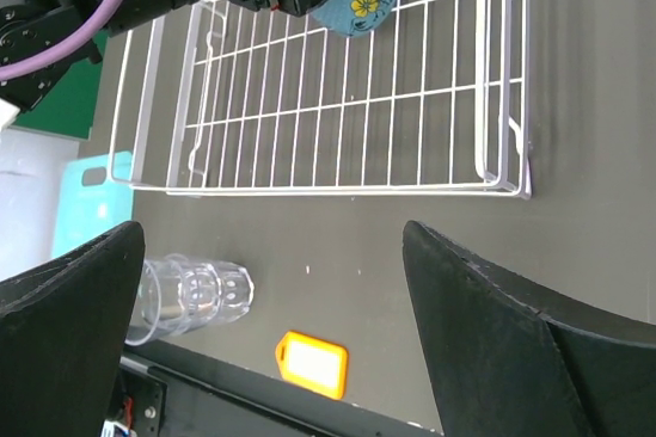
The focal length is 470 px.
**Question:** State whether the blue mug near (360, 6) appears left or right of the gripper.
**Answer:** right

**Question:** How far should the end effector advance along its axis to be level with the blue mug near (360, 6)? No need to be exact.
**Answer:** 29 cm

